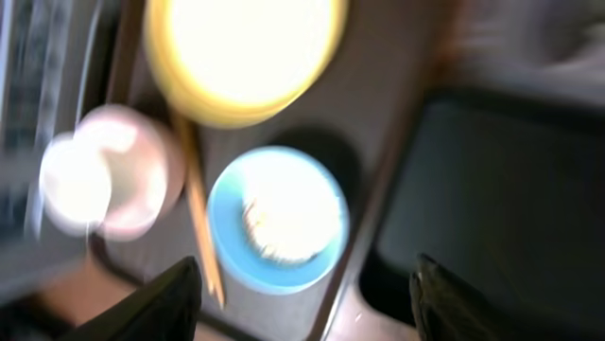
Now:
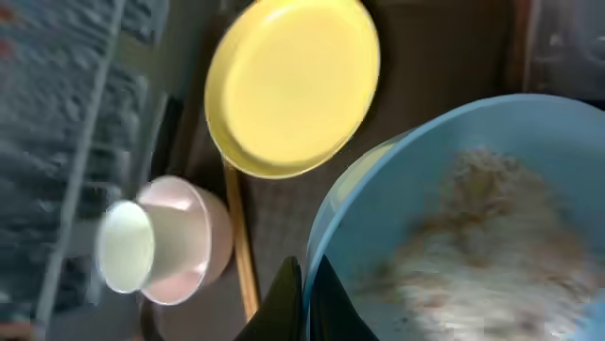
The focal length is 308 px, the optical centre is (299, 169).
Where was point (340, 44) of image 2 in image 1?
out of view
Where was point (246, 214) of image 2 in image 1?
[196, 153]
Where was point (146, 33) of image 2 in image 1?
out of view
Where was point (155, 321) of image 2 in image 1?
[106, 246]
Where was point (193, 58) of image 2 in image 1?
out of view
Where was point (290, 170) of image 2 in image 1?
[242, 115]
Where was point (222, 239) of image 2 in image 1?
[174, 177]
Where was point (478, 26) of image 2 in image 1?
out of view
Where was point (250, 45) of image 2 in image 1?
out of view
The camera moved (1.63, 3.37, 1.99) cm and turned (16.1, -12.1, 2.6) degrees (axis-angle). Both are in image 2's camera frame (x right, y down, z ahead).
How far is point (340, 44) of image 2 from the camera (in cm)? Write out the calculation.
In image 1: out of view, so can't triangulate
Estimated depth ~ 27.0 cm
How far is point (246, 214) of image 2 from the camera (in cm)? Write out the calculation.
In image 1: (196, 153)
Lens distortion: small
Without the rotation = (196, 153) rotated by (-16.1, 12.1, -2.6) degrees = (264, 243)
Disparity in y = 243 - 214 = 29 px
Pixels from centre = 243 - 169 = 74 px
Depth = (focal length * move down - pixels from centre * move ahead) / disparity = (308 * 3.37 - 74 * 1.99) / 29 = (1037.96 - 147.26) / 29 = 890.7 / 29 = 30.7 cm
